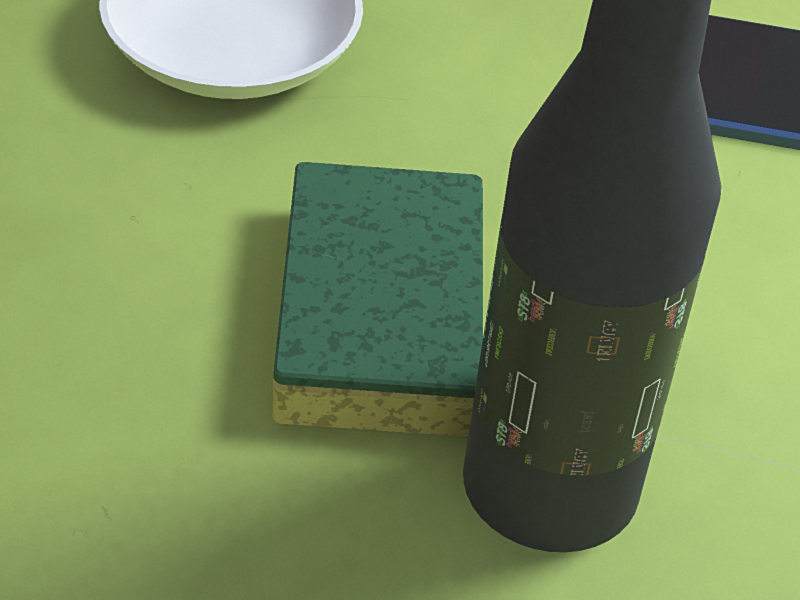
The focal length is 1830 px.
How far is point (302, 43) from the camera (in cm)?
76.3
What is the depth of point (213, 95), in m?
0.72
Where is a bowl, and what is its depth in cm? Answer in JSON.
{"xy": [232, 41], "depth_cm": 76.1}
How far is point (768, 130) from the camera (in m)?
0.74
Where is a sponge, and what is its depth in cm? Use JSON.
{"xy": [381, 300], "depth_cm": 63.1}
